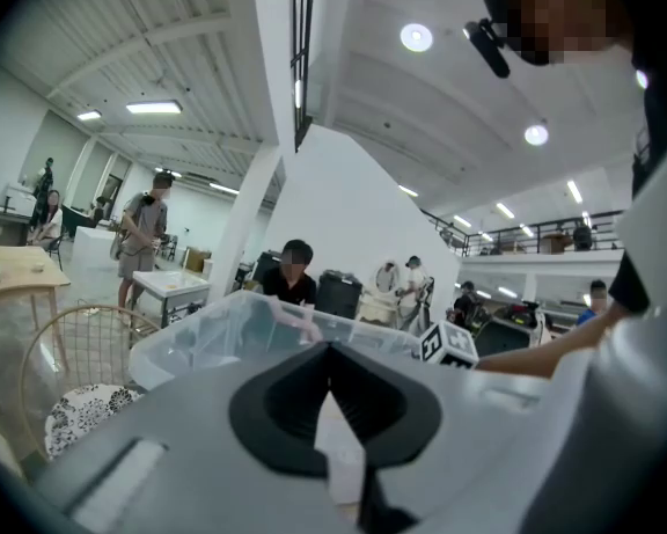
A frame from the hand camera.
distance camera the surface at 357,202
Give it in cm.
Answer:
300 cm
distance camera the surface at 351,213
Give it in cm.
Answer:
298 cm
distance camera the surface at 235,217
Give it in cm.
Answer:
181 cm
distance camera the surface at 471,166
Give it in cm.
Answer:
461 cm
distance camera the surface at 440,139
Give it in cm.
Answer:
428 cm
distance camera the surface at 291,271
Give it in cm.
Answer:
113 cm
